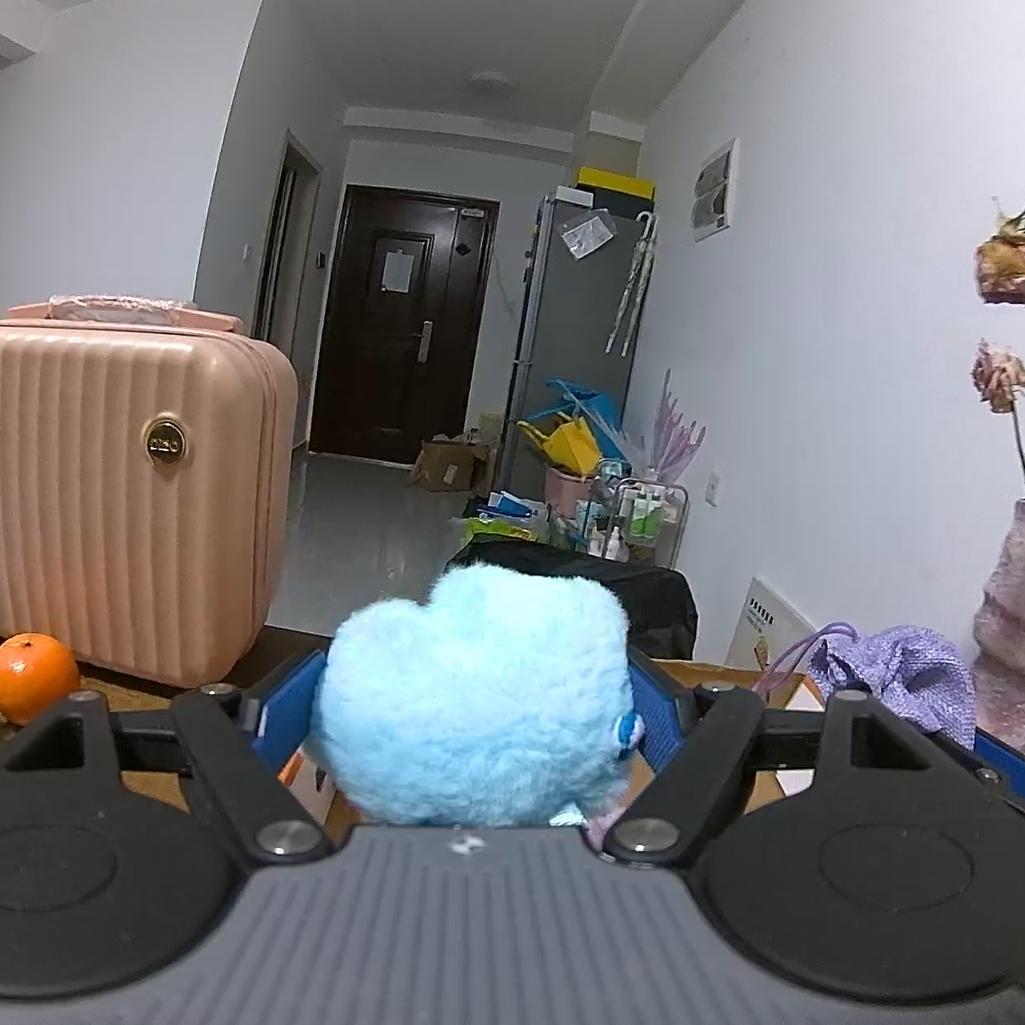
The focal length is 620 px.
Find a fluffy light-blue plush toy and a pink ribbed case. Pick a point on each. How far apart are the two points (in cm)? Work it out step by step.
Fluffy light-blue plush toy: at (473, 697), depth ≈ 11.8 cm
Pink ribbed case: at (97, 493), depth ≈ 32.7 cm
Gap in the image plane ≈ 23.5 cm
Depth gap = 32.7 - 11.8 = 20.9 cm
Straight-line distance = sqrt(gap in the image plane^2 + depth gap^2) = sqrt(23.5^2 + 20.9^2) = 31.4 cm
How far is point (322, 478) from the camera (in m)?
3.985
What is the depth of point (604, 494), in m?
2.062
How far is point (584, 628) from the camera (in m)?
0.135
